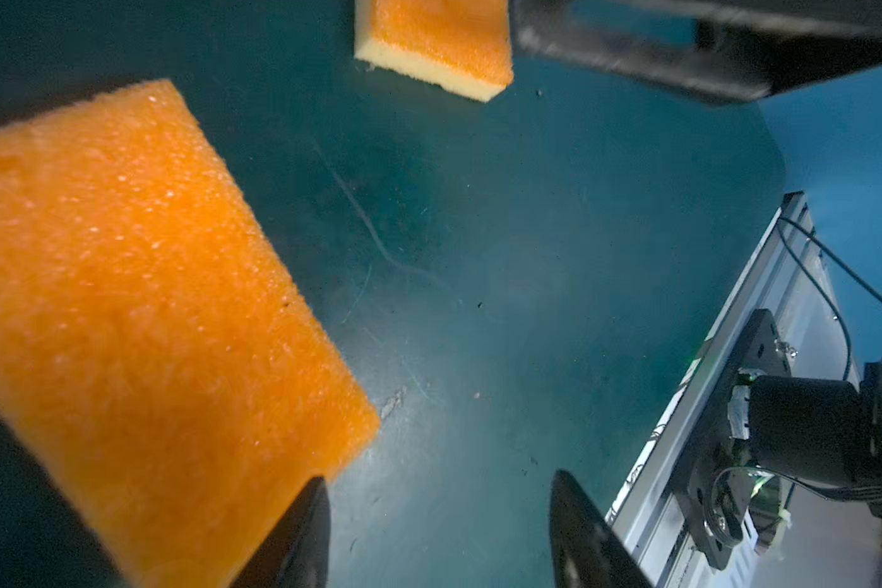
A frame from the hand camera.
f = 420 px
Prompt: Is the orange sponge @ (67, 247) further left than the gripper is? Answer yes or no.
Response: Yes

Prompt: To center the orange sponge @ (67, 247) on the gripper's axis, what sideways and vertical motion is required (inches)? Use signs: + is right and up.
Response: [-3.5, 1.6]

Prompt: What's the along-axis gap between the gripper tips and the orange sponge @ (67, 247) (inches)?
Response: 1.2

